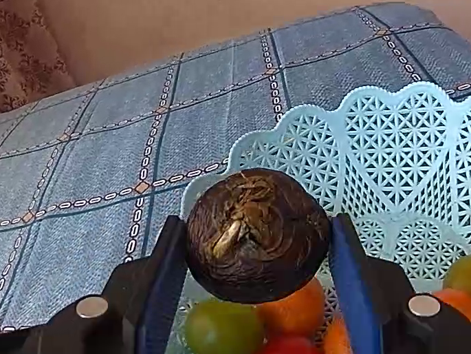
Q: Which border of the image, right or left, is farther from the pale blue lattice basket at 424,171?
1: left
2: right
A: 1: left
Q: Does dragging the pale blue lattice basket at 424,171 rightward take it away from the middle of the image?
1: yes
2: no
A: 1: yes
